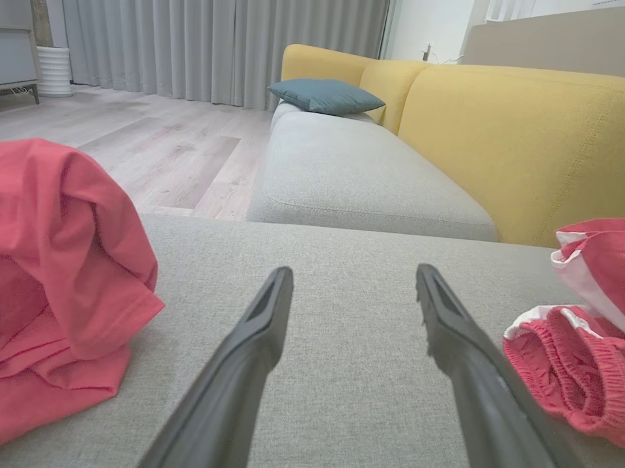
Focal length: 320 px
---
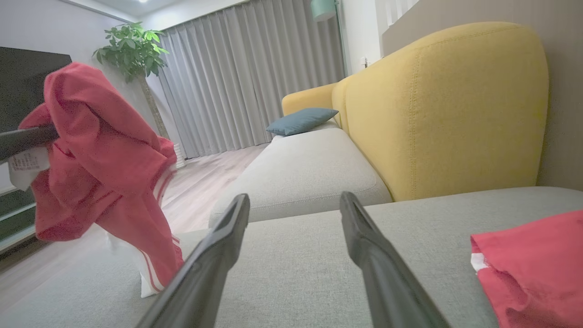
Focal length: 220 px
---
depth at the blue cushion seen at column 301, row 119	1.72 m
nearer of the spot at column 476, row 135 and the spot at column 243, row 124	The spot at column 476, row 135
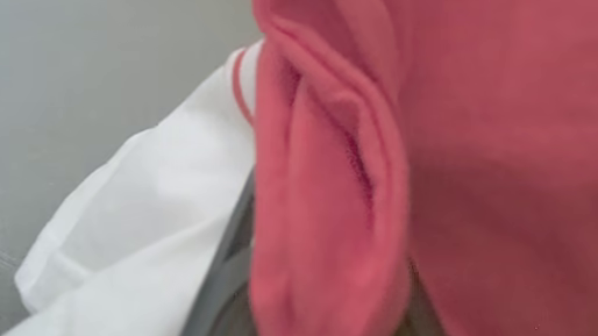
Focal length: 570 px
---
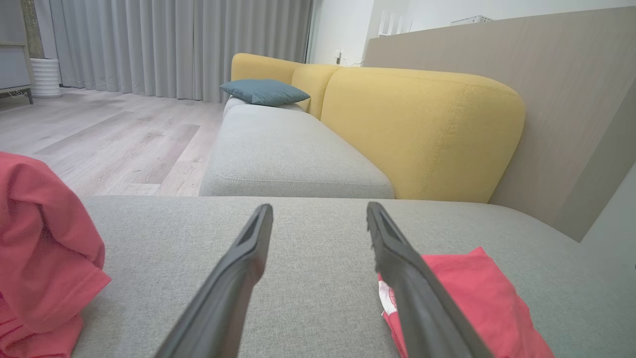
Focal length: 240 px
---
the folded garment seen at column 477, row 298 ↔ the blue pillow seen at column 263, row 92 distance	1.65 m
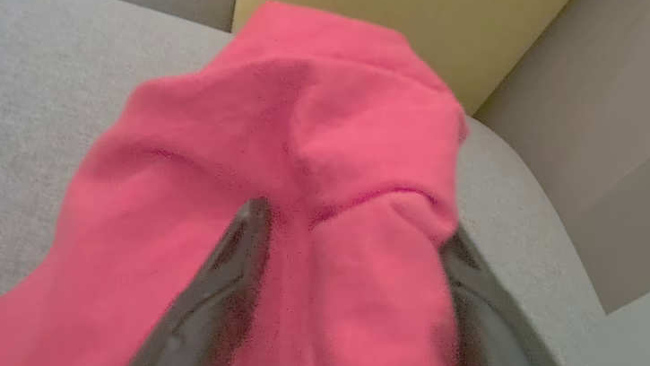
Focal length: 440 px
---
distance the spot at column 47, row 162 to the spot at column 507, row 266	0.26 m
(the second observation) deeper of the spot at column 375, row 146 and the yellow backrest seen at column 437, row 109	The spot at column 375, row 146
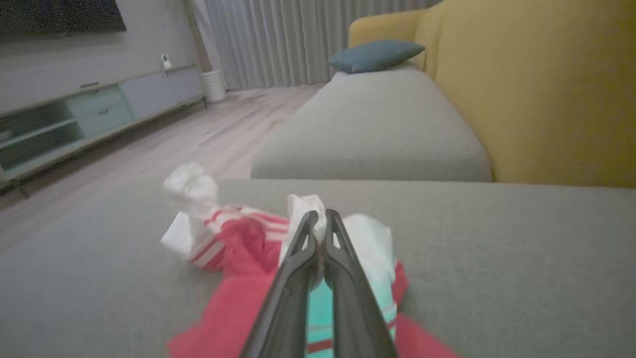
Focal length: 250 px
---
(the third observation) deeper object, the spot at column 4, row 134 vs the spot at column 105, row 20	The spot at column 105, row 20
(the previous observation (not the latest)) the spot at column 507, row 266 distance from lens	0.28 m
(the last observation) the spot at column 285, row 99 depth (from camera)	2.79 m
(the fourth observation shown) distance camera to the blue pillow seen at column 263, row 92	1.60 m
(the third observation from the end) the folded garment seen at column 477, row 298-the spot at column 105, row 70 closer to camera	The folded garment seen at column 477, row 298
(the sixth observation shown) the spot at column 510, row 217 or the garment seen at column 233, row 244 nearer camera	The garment seen at column 233, row 244
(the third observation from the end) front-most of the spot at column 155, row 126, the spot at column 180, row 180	The spot at column 180, row 180
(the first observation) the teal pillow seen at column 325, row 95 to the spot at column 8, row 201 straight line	1.61 m
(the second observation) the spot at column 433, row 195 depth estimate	0.53 m
